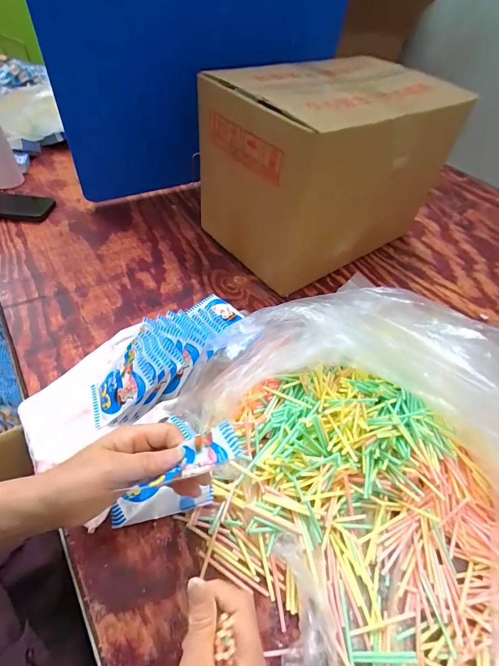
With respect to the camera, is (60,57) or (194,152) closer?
(60,57)

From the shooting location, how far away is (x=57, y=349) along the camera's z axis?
48.8 centimetres

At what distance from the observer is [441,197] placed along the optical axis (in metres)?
0.90

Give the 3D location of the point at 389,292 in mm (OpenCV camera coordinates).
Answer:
(171, -50, 410)

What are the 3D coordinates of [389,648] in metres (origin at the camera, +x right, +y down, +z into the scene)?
(0.123, 0.278, 0.296)

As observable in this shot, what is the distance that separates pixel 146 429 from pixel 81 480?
2.51 inches

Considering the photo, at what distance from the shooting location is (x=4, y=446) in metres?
0.42

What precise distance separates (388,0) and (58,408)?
38.62 inches

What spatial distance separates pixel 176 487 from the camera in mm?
330

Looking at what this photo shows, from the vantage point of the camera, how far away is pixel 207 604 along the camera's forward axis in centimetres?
25.0

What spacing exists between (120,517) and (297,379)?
0.809 ft

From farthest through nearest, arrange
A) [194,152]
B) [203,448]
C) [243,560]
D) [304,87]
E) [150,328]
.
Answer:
1. [194,152]
2. [304,87]
3. [150,328]
4. [243,560]
5. [203,448]

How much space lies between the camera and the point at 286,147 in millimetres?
427

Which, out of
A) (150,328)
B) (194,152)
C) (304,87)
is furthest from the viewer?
(194,152)

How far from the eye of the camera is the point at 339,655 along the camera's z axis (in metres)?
0.29

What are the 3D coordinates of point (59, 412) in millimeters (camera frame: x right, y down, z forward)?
(-238, 100, 420)

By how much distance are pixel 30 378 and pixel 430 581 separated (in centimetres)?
52.4

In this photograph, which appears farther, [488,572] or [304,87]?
[304,87]

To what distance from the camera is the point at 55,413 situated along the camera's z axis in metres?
0.42

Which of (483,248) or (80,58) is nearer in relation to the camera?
(80,58)

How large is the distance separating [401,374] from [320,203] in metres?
0.32

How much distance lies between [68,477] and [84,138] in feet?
2.10

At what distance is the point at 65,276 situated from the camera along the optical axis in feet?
1.87
